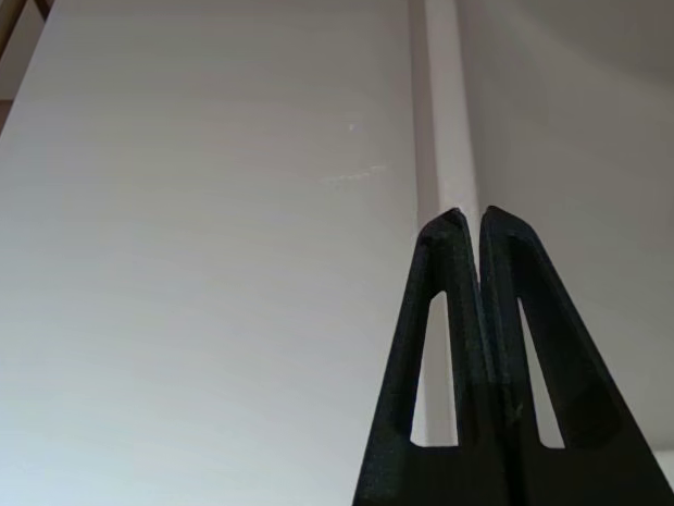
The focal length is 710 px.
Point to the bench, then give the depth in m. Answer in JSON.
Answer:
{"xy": [181, 245], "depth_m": 0.322}

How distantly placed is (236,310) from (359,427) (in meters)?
0.07

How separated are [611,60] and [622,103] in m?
0.03

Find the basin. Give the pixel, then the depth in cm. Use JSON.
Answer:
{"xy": [638, 81], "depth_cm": 45.2}

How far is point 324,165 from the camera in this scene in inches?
13.89

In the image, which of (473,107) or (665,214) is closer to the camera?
(473,107)

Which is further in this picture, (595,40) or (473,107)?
(595,40)

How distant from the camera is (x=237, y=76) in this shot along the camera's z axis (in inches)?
15.42

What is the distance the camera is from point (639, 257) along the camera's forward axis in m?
0.39

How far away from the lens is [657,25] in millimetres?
432

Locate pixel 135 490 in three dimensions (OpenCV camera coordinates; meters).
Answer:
(-0.070, 0.084, 0.254)

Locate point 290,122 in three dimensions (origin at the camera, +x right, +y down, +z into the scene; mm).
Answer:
(-23, -68, 372)

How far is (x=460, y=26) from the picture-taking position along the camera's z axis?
0.34 meters

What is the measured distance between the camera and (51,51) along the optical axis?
399mm

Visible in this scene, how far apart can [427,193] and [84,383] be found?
16.0 centimetres

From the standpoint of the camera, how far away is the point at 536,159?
0.40 m

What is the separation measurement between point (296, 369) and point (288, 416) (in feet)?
0.07

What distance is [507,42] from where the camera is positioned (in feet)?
1.40

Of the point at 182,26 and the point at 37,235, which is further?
the point at 182,26
